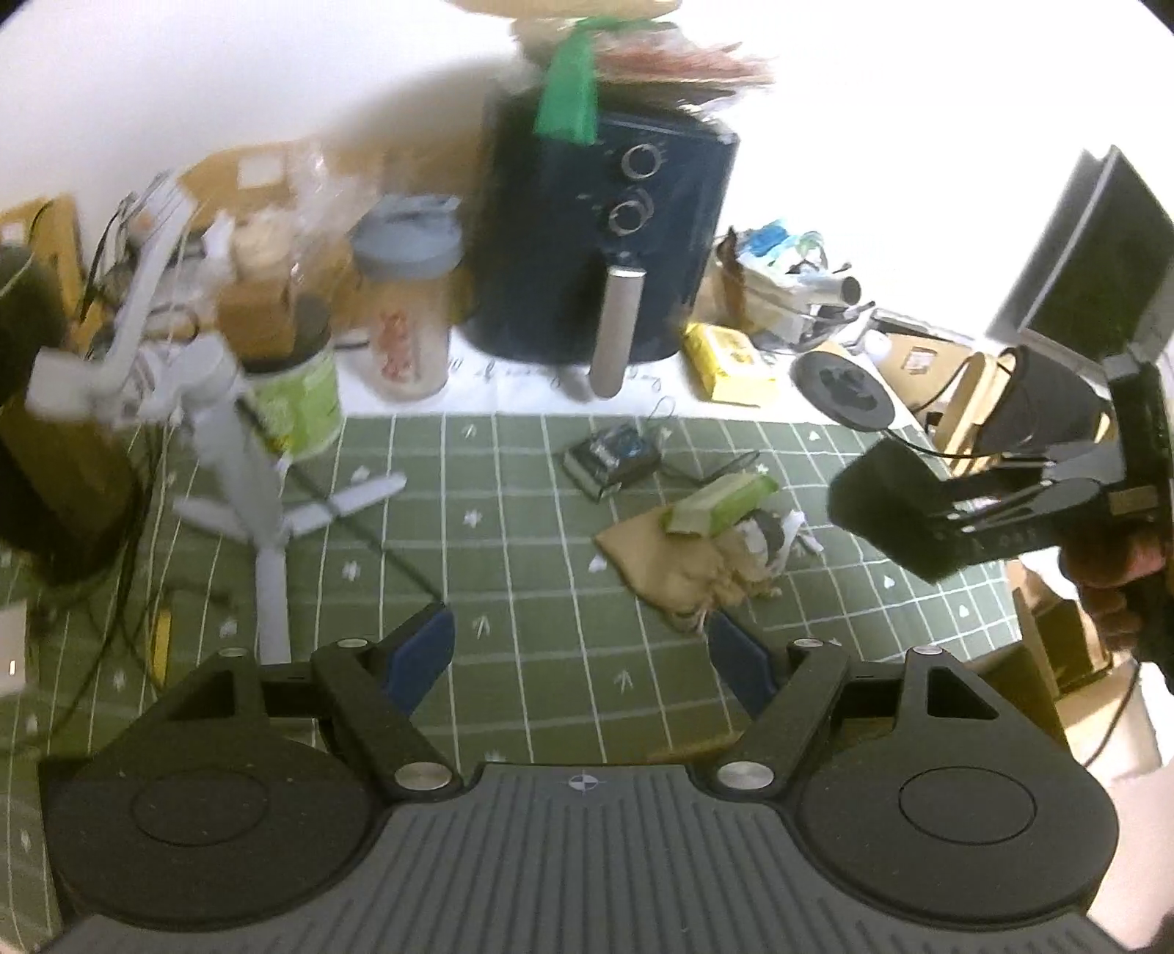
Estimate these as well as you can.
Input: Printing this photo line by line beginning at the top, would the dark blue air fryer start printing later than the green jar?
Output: No
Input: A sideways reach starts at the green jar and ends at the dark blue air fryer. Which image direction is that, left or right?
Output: Right
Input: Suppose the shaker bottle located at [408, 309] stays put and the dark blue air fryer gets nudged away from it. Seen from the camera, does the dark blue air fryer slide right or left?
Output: Right
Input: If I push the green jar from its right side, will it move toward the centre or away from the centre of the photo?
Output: Away from the centre
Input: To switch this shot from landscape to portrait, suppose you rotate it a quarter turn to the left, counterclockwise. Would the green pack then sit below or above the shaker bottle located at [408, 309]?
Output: Above
